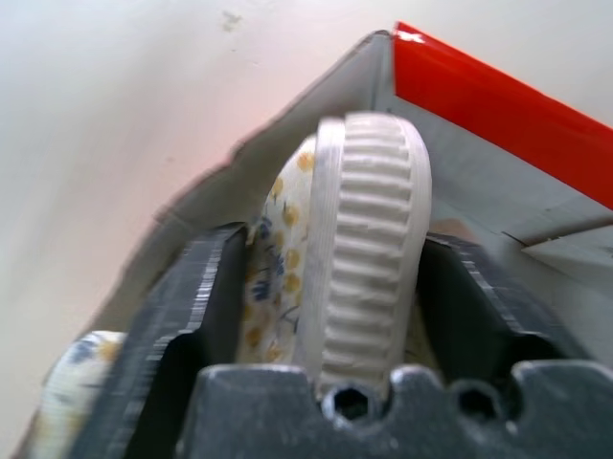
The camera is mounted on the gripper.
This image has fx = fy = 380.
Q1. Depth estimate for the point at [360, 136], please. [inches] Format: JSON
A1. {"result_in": 3.2}

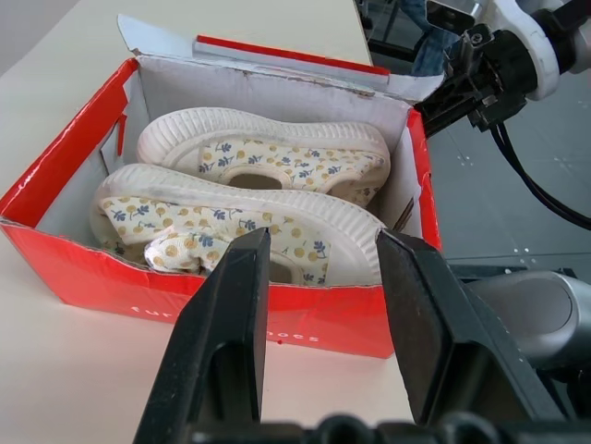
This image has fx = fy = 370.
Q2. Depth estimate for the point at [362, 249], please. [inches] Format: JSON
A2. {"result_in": 6.8}

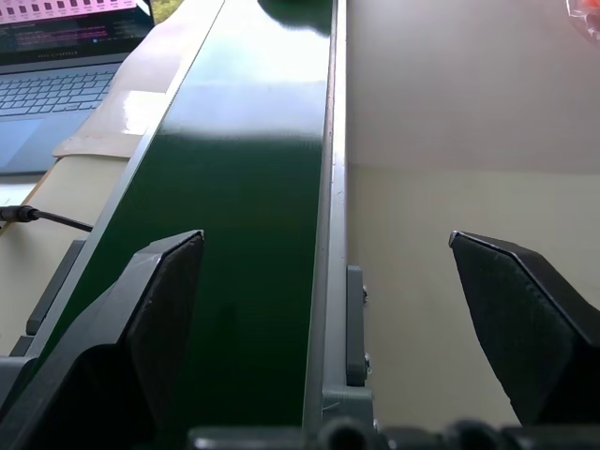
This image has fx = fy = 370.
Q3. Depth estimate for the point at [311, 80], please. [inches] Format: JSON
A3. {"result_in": 7.4}

